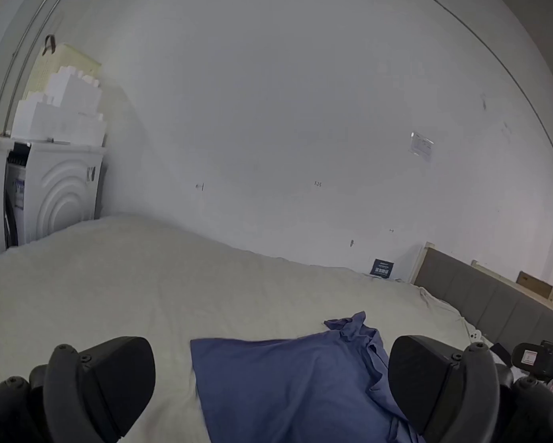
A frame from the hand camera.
What distance is the shirt at 287,402 from the camera at? Reply in plain English.
I'd say 34.1 centimetres.
What distance is the surface at 376,85 from the camera at? Reply in plain English.
I'd say 122.7 centimetres.
What distance is the surface at 141,357 from the camera at? Reply in plain English.
I'd say 7.2 centimetres.
What distance is the surface at 168,60 from the camera at? Reply in plain English.
I'd say 104.5 centimetres.
